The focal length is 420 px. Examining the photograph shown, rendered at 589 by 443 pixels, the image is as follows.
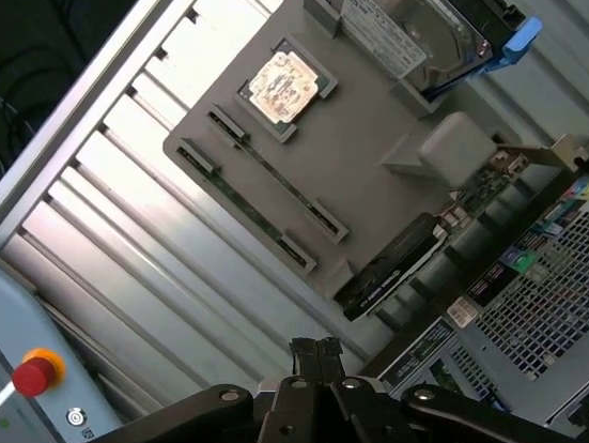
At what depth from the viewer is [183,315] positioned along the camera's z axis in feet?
1.237

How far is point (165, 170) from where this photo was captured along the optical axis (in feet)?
1.178

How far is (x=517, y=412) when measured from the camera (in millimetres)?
217

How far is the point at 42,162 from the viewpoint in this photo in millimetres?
362

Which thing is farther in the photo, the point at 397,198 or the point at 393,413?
the point at 397,198

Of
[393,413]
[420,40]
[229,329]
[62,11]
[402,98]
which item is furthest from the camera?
[62,11]

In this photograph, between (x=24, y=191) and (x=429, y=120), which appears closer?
(x=429, y=120)

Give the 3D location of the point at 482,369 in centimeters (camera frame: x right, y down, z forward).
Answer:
(12.0, 9.5, 26.6)

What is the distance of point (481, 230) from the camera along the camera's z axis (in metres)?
0.355

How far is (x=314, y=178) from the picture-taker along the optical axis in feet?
1.134

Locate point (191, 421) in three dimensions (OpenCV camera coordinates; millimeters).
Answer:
(-22, 42, 87)

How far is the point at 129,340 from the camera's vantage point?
38.3cm

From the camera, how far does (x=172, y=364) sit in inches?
15.14

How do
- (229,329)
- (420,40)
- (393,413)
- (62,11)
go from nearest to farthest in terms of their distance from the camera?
(393,413) < (420,40) < (229,329) < (62,11)

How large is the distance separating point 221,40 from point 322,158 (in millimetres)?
127

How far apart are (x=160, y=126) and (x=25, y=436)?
295mm

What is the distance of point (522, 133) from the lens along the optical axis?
0.343 metres

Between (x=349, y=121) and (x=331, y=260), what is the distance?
0.376 ft

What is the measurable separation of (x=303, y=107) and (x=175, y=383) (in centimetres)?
27.2

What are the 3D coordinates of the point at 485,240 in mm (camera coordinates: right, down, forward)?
(162, 16, 356)

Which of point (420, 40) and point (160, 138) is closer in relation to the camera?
point (420, 40)

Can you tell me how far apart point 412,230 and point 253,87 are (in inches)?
6.36

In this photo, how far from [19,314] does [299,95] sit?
0.288 m
